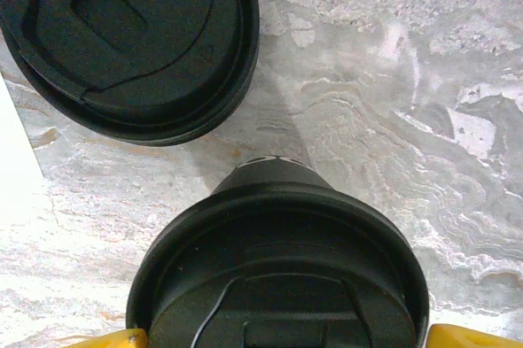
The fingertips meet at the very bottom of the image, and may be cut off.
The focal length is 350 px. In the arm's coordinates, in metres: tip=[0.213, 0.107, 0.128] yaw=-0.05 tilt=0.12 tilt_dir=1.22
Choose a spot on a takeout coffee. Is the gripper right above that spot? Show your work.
Takeout coffee: at (280, 293)
Where the gripper would land: (288, 343)
Offset right in the picture ≈ -0.002 m
Offset up in the picture ≈ 0.023 m
Picture right, in the arm's axes = (cos(yaw), sin(yaw)) = (cos(-0.05), sin(-0.05)) = (0.999, -0.050)
Picture up, in the arm's axes = (-sin(yaw), cos(yaw)) = (0.050, 0.999)
Move = offset right × picture right + offset up × picture up = -0.002 × (0.999, -0.050) + 0.023 × (0.050, 0.999) = (-0.001, 0.023) m
Goal = tip + move = (0.213, 0.107) + (-0.001, 0.023) = (0.212, 0.130) m
Length of the move = √((-0.001)² + 0.023²) = 0.023 m
Lined up (within 0.02 m)? 0.023 ≥ 0.02, so no
